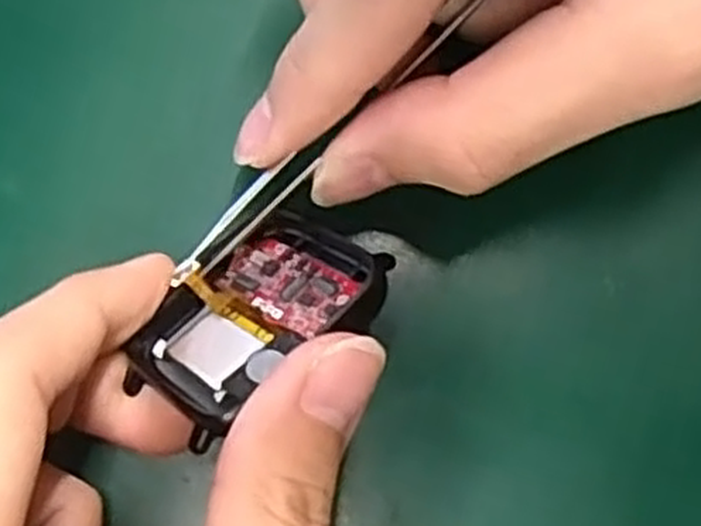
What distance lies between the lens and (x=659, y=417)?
189 mm

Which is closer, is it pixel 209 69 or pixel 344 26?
pixel 344 26

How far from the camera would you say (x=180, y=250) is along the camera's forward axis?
7.41 inches

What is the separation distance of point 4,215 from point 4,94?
28 mm

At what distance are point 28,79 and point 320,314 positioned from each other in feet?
0.278

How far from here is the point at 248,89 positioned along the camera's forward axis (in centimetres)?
19.8

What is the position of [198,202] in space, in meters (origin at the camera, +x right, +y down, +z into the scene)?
(-0.031, -0.012, 0.191)

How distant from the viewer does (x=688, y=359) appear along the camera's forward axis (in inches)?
7.56

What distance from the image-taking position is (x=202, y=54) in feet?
0.658

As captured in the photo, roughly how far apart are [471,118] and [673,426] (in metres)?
0.078

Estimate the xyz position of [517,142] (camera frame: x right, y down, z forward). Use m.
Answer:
(0.028, -0.020, 0.158)

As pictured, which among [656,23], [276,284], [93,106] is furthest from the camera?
[93,106]

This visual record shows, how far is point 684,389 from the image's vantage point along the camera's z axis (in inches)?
7.50

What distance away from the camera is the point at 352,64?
155 mm

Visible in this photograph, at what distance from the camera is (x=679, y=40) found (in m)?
0.148

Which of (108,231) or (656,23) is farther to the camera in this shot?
(108,231)

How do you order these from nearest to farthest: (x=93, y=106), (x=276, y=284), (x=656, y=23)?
(x=656, y=23)
(x=276, y=284)
(x=93, y=106)

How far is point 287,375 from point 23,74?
9.7 centimetres

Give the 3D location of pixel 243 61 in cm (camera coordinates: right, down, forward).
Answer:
(-2.3, -4.3, 19.9)

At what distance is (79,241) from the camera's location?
0.187m

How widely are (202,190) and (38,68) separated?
0.046 metres
